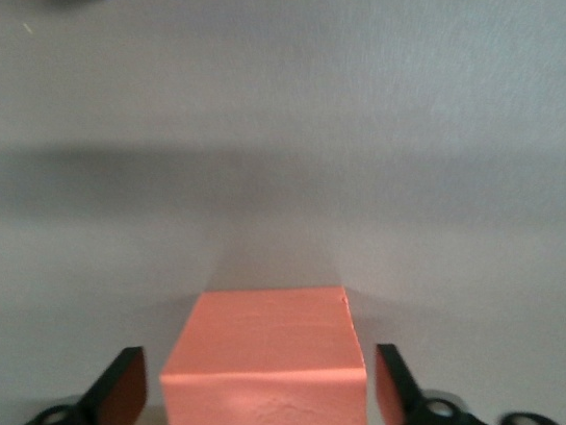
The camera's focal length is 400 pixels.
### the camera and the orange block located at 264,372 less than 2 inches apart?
No

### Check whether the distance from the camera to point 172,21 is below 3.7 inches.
No

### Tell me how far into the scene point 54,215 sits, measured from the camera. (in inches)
6.8

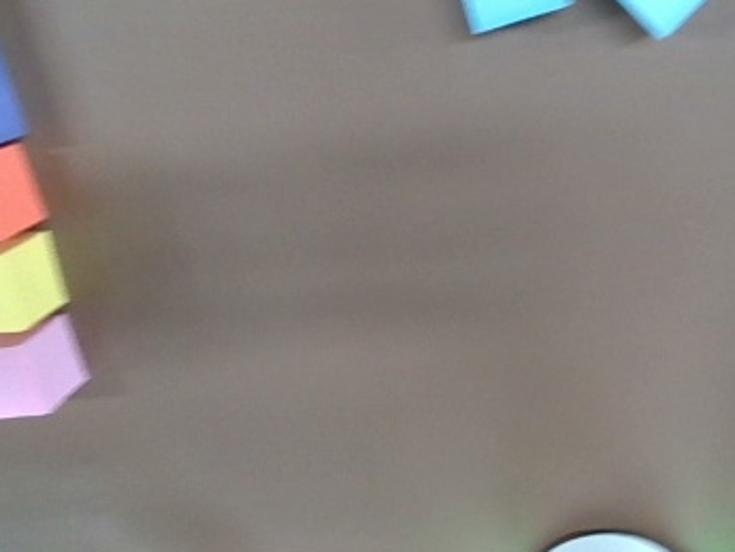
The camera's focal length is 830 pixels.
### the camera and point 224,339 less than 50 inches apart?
Yes

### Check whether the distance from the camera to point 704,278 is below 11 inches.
No

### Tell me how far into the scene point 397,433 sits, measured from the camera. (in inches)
27.0

